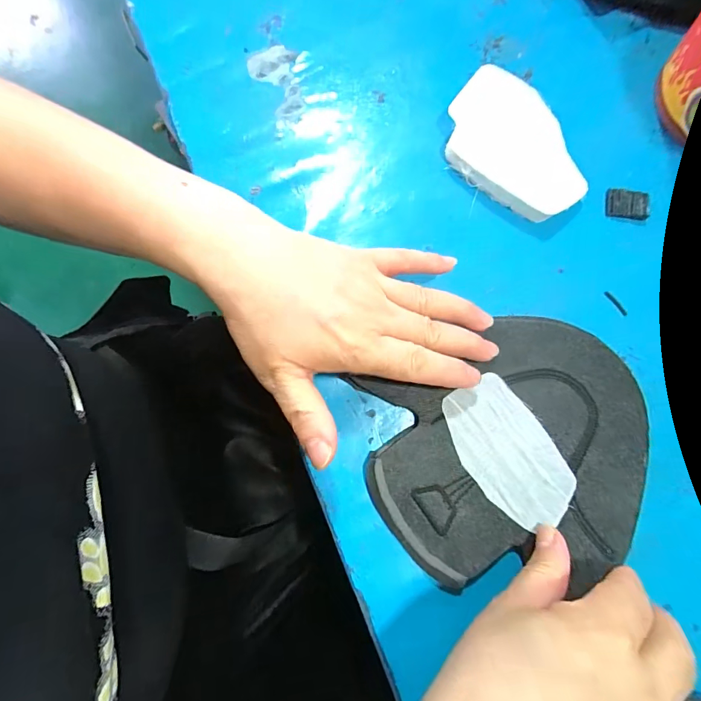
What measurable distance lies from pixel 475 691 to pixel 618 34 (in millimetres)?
434

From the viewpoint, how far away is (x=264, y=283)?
206 mm

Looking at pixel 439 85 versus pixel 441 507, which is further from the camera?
pixel 439 85

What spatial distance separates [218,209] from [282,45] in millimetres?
180

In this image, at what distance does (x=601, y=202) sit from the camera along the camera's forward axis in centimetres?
28.5

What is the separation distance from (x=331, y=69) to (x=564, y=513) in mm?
339

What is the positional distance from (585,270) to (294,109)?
234 millimetres

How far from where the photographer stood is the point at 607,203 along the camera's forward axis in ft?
0.933

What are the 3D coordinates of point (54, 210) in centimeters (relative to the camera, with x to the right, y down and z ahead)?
(-16.1, -7.6, 22.3)

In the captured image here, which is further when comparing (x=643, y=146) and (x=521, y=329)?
(x=643, y=146)

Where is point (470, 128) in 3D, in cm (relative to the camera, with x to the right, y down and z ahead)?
(8.1, -14.9, 27.5)

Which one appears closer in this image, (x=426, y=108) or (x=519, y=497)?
(x=519, y=497)

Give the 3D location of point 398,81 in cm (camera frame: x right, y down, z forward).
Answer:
(3.5, -19.6, 29.8)

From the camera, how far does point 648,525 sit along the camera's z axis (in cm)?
24.1

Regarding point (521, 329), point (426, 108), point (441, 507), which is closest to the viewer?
point (441, 507)

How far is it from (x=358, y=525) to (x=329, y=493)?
0.026 meters

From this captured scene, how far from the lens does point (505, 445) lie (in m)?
0.245

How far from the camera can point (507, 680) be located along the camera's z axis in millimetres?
165

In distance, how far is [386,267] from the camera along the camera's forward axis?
0.241 m

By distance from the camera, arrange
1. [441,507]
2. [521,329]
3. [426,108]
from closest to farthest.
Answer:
[441,507] → [521,329] → [426,108]

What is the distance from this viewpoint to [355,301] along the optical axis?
219 mm

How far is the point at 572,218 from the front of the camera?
0.281m

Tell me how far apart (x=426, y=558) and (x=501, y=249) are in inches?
8.00
